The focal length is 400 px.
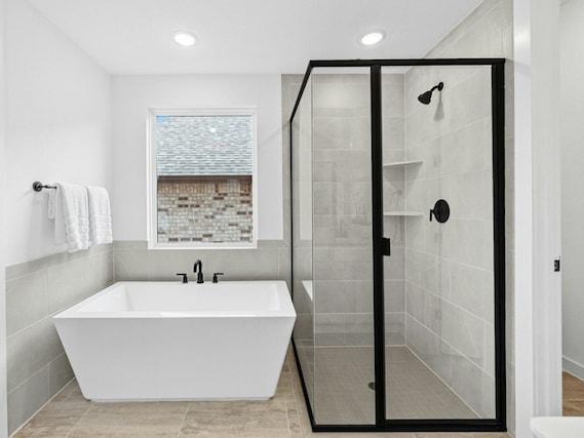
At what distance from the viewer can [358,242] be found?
221cm

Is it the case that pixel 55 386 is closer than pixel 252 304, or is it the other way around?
pixel 55 386

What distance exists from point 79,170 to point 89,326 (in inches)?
47.7

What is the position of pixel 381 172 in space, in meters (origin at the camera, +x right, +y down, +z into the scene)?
(0.47, -0.25, 2.16)

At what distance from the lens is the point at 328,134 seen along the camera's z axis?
2.18m

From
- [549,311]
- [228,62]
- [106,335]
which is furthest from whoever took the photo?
[228,62]

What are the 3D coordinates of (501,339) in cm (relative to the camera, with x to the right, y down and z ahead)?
(110, 63, 216)

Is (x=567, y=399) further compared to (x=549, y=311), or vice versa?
(x=567, y=399)

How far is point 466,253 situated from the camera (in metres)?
2.19

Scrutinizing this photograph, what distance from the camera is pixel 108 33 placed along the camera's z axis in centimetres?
269

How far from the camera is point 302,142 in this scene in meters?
2.66

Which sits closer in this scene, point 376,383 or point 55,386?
point 376,383

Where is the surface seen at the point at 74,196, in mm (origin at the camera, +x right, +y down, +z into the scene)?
(-1420, -147, 2585)

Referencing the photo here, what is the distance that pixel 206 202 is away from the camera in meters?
3.61

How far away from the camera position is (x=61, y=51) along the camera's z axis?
8.74 ft

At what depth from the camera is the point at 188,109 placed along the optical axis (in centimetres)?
358

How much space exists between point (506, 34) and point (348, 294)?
1.58 metres

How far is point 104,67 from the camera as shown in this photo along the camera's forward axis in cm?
330

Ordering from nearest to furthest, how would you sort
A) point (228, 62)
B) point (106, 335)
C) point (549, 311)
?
1. point (549, 311)
2. point (106, 335)
3. point (228, 62)

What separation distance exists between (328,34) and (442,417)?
2494 mm

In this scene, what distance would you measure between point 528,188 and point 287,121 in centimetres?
209

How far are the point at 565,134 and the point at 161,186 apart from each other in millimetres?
3183

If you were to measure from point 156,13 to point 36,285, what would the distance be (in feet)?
5.95
